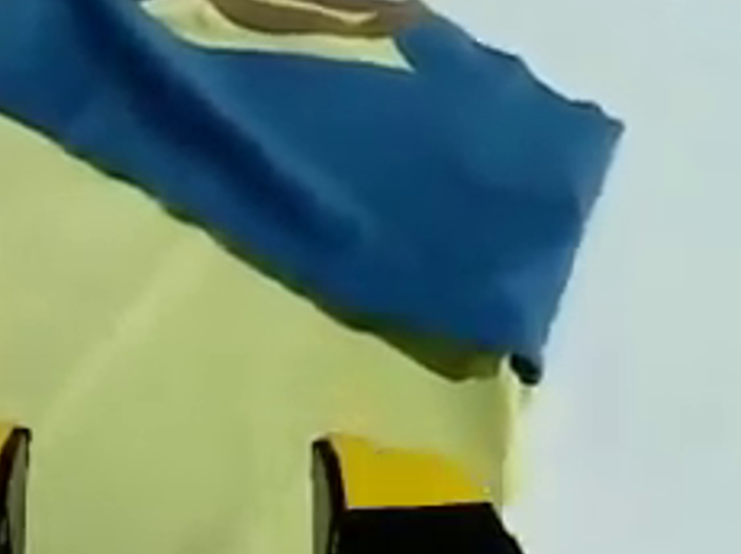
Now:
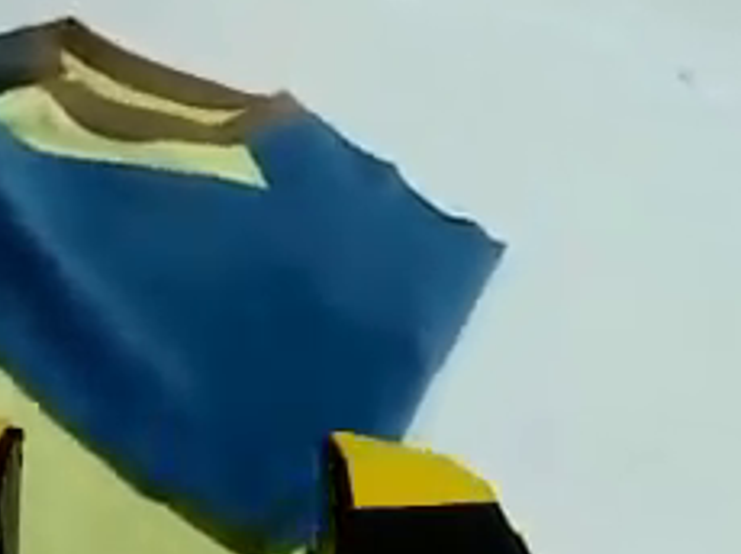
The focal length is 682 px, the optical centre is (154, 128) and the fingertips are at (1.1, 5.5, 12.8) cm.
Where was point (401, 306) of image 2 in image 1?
[547, 175]
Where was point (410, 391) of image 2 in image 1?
[564, 256]
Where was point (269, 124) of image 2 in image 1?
[404, 23]
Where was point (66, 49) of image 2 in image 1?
out of view
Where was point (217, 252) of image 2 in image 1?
[384, 125]
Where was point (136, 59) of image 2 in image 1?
out of view
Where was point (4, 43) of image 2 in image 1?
out of view
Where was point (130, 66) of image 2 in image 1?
out of view
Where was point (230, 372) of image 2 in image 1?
[418, 222]
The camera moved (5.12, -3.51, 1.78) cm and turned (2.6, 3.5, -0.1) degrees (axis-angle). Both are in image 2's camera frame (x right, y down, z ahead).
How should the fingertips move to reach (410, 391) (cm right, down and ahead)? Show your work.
Match in image 1: (564, 256)
Lens distortion: too large to triangulate
Depth by eye ≈ 18.8 cm
Right of the camera ≈ 7.9 cm
Down from the camera ≈ 8.1 cm
Offset = (right, down, depth) − fingertips = (7.9, 8.1, 18.8) − (1.1, 5.5, 12.8) = (6.8, 2.6, 6.0) cm
Is that point where the fingertips would close? no
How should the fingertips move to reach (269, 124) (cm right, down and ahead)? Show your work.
Match in image 1: (404, 23)
Lens distortion: too large to triangulate
Depth by eye ≈ 30.2 cm
Right of the camera = (x − centre x) × depth / focal length = (269 − 154) × 30.2 / 682 = 5.1 cm
Down from the camera = (y − centre y) × depth / focal length = (124 − 128) × 30.2 / 682 = -0.2 cm
Offset = (right, down, depth) − fingertips = (5.1, -0.2, 30.2) − (1.1, 5.5, 12.8) = (4.0, -5.7, 17.4) cm
Is that point where the fingertips would close? no
